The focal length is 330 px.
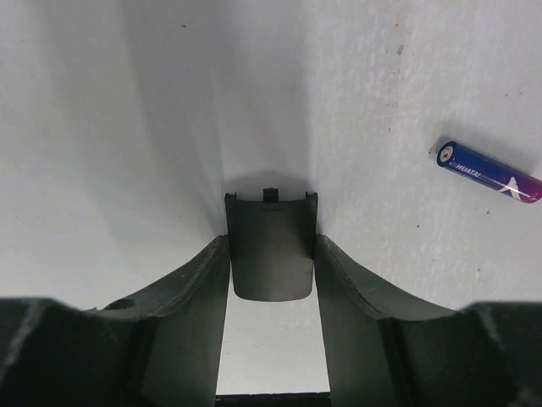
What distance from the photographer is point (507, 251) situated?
0.502 feet

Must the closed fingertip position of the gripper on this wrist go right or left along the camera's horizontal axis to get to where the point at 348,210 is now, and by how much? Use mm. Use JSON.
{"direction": "right", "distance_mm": 33}

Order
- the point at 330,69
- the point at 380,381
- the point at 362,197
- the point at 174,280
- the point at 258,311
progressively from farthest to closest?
the point at 258,311 > the point at 362,197 > the point at 330,69 > the point at 174,280 > the point at 380,381

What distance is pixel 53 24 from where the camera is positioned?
0.108 metres

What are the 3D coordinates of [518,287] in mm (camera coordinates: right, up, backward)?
(123, -41, -165)

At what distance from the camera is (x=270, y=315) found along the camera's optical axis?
0.584 ft

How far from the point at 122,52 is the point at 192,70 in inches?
0.96

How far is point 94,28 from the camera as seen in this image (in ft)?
0.357

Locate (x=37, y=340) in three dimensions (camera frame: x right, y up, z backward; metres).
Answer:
(-0.025, -0.014, -0.035)

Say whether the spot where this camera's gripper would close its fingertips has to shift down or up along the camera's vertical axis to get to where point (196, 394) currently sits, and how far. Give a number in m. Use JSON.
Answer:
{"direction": "down", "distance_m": 0.034}

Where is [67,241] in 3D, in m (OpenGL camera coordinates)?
(-0.097, -0.017, -0.154)

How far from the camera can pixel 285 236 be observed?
138mm

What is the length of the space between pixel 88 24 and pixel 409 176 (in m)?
0.129

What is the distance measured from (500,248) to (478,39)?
95 mm

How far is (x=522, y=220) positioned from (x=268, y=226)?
112 millimetres

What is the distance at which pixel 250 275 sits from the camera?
14.8cm

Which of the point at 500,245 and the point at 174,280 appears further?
the point at 500,245

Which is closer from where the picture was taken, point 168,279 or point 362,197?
point 168,279

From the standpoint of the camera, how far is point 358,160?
0.131 metres

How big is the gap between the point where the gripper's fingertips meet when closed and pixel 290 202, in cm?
2.5

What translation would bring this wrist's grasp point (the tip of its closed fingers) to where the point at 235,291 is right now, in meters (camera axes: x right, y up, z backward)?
(-0.018, -0.023, -0.007)

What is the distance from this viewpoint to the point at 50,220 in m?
0.148

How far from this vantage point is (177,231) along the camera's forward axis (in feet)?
0.493

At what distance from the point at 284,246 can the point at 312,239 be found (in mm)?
13

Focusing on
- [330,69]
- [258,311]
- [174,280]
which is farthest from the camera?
[258,311]

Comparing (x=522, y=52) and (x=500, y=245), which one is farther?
(x=500, y=245)

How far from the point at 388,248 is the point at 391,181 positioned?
35 mm
